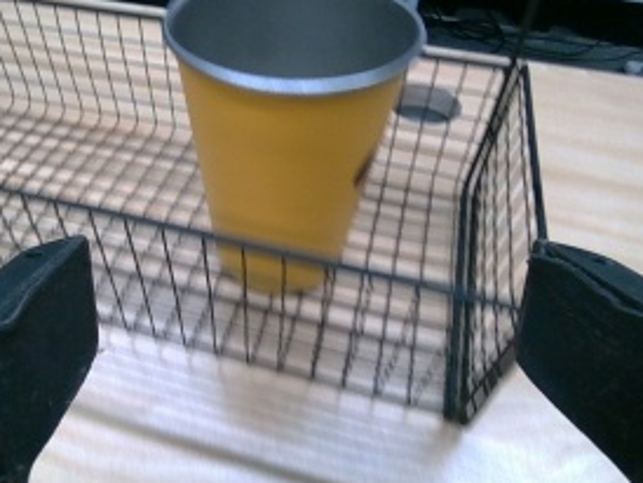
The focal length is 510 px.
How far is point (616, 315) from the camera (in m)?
0.07
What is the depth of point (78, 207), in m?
0.16
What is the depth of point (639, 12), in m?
1.67
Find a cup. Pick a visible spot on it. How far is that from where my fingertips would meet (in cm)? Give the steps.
Where the fingertips would meet: pixel (302, 275), depth ≈ 11.2 cm
Cup: pixel (294, 41), depth ≈ 21.4 cm
Forward = object depth - fingertip depth = 21.4 - 11.2 = 10.2 cm
Right of the fingertips ≈ 0.5 cm
Down from the fingertips ≈ -9.3 cm
Total distance = √(forward² + right² + down²) = √(10.2² + 0.5² + (-9.3)²) = 13.8 cm
